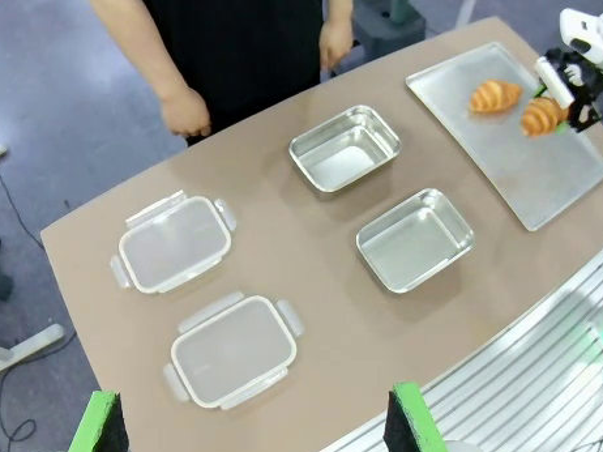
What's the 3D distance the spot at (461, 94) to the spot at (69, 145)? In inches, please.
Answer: 68.1 in
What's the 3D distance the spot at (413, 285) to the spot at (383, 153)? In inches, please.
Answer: 11.0 in
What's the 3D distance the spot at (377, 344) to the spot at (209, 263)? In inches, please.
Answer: 12.3 in
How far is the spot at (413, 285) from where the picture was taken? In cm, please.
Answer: 73.5 cm
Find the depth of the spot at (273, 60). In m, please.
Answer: 0.942 m
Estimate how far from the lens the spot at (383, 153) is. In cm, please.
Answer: 89.3 cm
